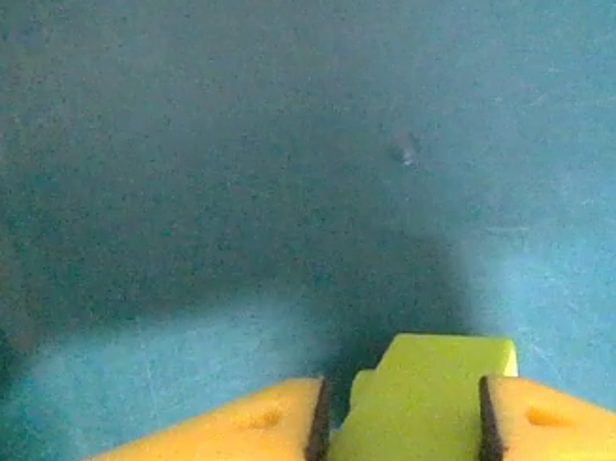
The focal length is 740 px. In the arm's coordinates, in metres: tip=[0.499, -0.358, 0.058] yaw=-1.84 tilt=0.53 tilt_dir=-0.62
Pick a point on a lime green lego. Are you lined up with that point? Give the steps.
Lime green lego: at (419, 448)
Spot straight below the gripper: (402, 414)
Error right in the image ~ 0.000 m
Error up in the image ~ -0.001 m
Image right, in the arm's axes = (cos(yaw), sin(yaw)) = (cos(-1.84), sin(-1.84)) = (-0.266, -0.964)
Image up, in the arm's axes = (-sin(yaw), cos(yaw)) = (0.964, -0.266)
Move = error right * image right + error up * image up = 0.000 * (-0.266, -0.964) + (-0.001) * (0.964, -0.266) = (-0.001, 0.000) m
New position = tip + move = (0.499, -0.358) + (-0.001, 0.000) = (0.498, -0.358) m
Distance to move = sqrt((-0.001)**2 + 0.000**2) = 0.001 m
Lined up (within 0.02 m)? 0.001 < 0.02, so yes
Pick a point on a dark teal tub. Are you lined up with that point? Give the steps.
Dark teal tub: at (345, 32)
Spot straight below the gripper: (402, 414)
Error right in the image ~ -0.004 m
Error up in the image ~ 0.055 m
Image right, in the arm's axes = (cos(yaw), sin(yaw)) = (cos(-1.84), sin(-1.84)) = (-0.266, -0.964)
Image up, in the arm's axes = (-sin(yaw), cos(yaw)) = (0.964, -0.266)
Move = error right * image right + error up * image up = -0.004 * (-0.266, -0.964) + 0.055 * (0.964, -0.266) = (0.054, -0.011) m
New position = tip + move = (0.499, -0.358) + (0.054, -0.011) = (0.553, -0.369) m
Distance to move = sqrt(0.054**2 + (-0.011)**2) = 0.055 m
Lined up (within 0.02 m)? 0.055 >= 0.02, so no
